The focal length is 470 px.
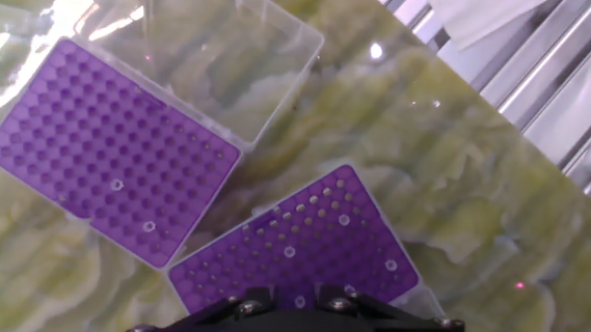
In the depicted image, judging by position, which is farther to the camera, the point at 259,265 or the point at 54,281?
the point at 54,281

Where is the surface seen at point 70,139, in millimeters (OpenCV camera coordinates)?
(-125, -15, 263)

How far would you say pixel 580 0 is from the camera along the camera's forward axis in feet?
1.05

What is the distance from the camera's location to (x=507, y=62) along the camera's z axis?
317 mm

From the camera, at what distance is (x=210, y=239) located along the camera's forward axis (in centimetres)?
30.6

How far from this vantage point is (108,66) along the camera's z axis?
26.6cm

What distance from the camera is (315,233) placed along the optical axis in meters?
0.26

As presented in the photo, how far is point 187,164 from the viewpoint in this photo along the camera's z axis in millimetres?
264

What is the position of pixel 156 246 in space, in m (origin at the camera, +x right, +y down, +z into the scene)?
(-0.077, 0.044, 0.261)

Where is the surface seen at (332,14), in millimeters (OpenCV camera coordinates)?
(25, -102, 314)

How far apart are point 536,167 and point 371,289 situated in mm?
146

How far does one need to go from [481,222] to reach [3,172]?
31.2cm

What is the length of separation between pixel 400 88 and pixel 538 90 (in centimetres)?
9.5

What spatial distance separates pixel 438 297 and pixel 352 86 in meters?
0.15

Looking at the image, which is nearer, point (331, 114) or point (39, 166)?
point (39, 166)

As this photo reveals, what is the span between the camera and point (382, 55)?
1.028ft

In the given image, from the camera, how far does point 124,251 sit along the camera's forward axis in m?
0.30

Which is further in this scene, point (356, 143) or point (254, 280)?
point (356, 143)

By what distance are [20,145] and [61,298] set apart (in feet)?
0.34

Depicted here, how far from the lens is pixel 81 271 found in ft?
1.00

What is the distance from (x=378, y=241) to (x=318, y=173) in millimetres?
67
